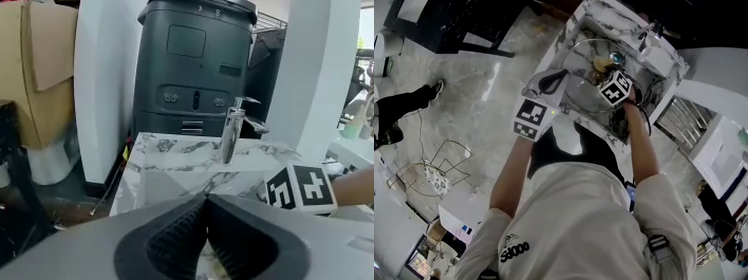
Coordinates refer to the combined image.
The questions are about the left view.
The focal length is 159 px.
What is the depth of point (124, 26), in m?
0.74
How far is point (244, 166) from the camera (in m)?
0.41
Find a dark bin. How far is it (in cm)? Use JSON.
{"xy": [191, 62], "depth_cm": 66.3}
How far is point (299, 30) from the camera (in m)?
0.55
